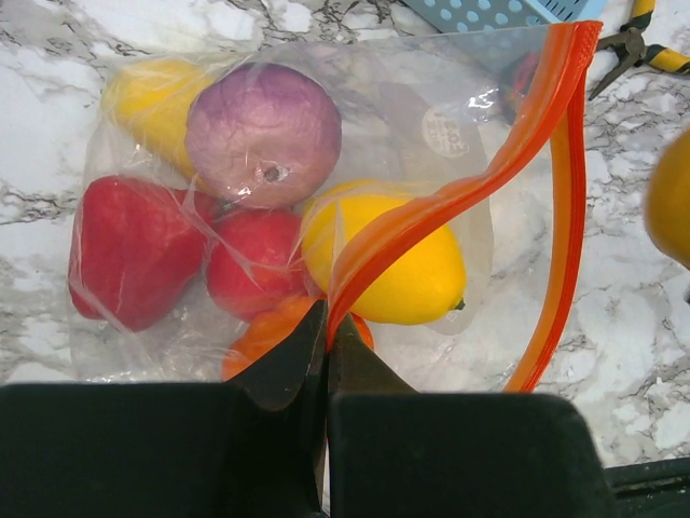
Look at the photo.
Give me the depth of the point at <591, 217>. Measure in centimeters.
35.5 centimeters.
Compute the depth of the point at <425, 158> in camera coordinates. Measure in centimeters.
32.5 centimeters.
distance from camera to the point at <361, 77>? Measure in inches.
12.3 inches.
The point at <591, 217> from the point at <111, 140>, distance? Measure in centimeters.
37.1 centimeters.
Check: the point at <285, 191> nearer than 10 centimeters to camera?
No.
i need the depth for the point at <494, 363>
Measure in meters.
0.340 meters.
